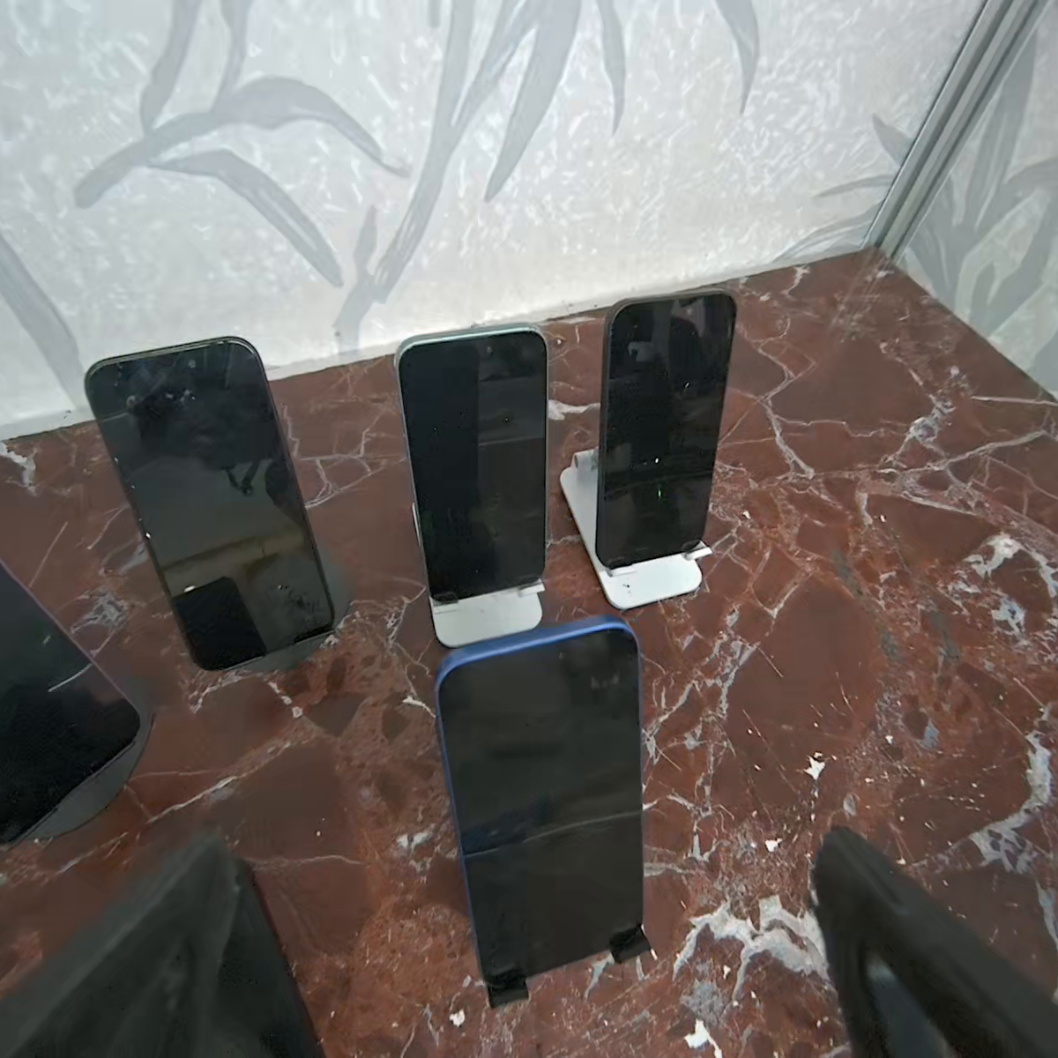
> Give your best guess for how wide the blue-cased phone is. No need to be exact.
7cm
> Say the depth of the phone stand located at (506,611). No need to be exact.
37cm
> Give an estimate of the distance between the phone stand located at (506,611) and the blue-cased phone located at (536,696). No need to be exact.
17cm
